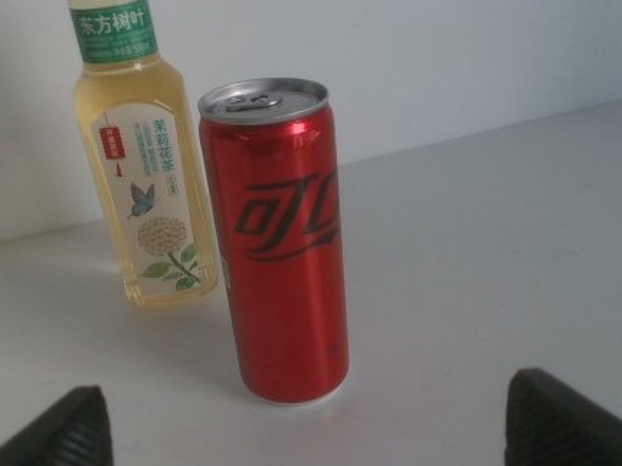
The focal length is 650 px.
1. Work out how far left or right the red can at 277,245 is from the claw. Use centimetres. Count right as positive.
-1.0
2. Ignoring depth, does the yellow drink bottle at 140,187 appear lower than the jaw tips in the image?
no
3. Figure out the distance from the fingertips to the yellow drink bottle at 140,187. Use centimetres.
27.0
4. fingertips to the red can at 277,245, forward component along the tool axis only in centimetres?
15.2
